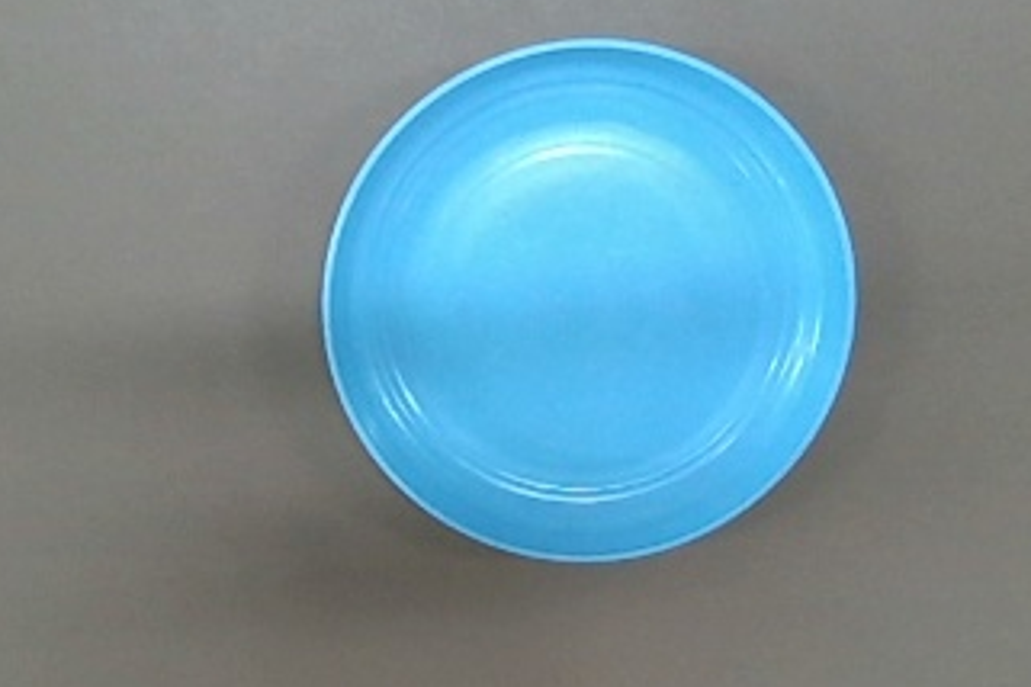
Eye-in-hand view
**With the gripper opened to 4 in, will the blue plate at (589, 284) fit between the fingers? True or false?**
False.

**What's the range from the camera to the blue plate at (589, 284)? Report lengths in inches. Roughly is fine.**
19 in.

